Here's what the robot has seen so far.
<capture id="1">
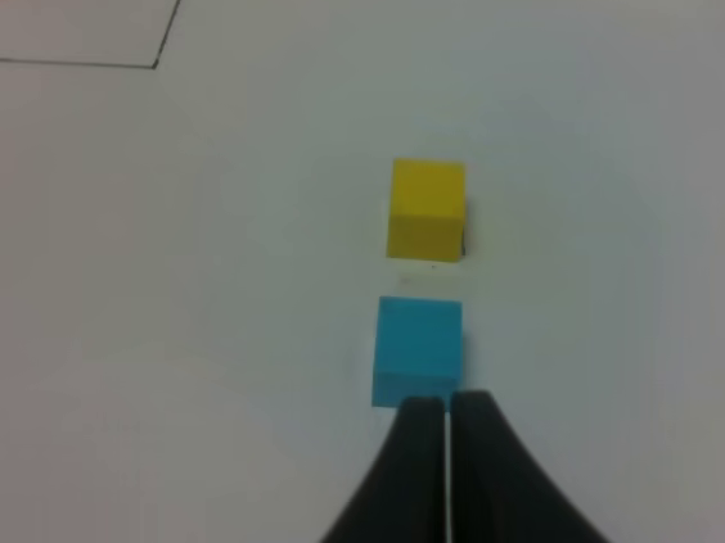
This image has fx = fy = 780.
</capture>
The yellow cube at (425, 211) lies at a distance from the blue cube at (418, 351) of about 3.2 inches.
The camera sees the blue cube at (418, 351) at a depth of 14.0 inches.
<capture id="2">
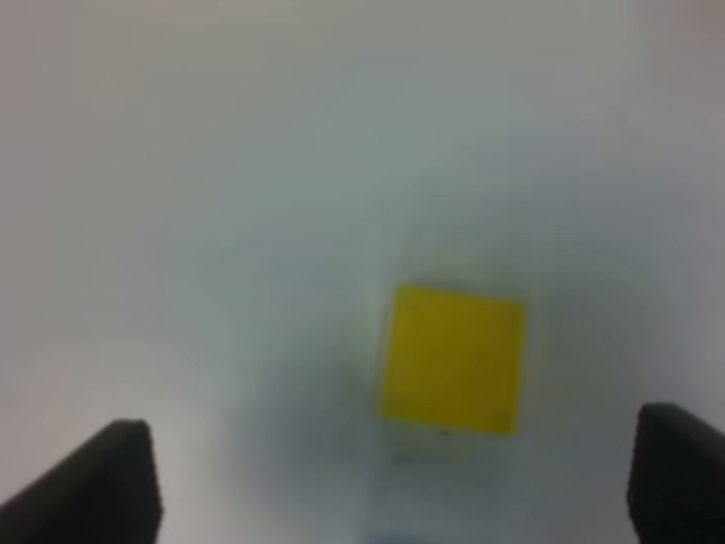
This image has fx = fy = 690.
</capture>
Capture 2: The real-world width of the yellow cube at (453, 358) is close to 1.5 inches.
